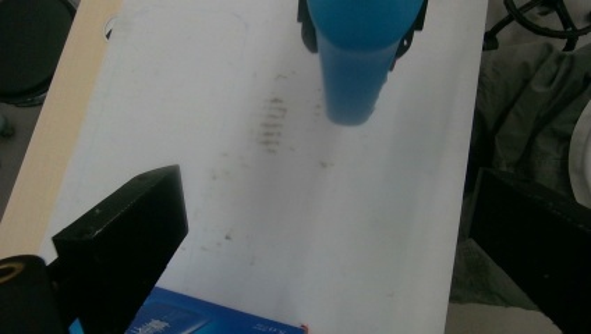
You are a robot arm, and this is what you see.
### Now determine: the box @ (x=209, y=320) or the bottle @ (x=354, y=63), which is farther from the camera?
the box

### Now determine: pixel (x=552, y=75) or pixel (x=36, y=71), which is farther from the camera?
pixel (x=36, y=71)

### Now determine: pixel (x=411, y=251) or pixel (x=71, y=189), which is farther from the camera?
pixel (x=71, y=189)

### Now determine: pixel (x=526, y=42) or pixel (x=265, y=302), which is farther from the camera?
pixel (x=526, y=42)

### distance from the bottle @ (x=354, y=63) to the box @ (x=209, y=320)?
11.3 inches

### Give the depth of pixel (x=225, y=242) relative to the camera.
14.4 inches

### Give an estimate of the distance between pixel (x=36, y=71) and pixel (x=71, y=189).
23.0 inches

### Please determine how far apart pixel (x=552, y=75) and pixel (x=265, y=302) are.
19.9 inches

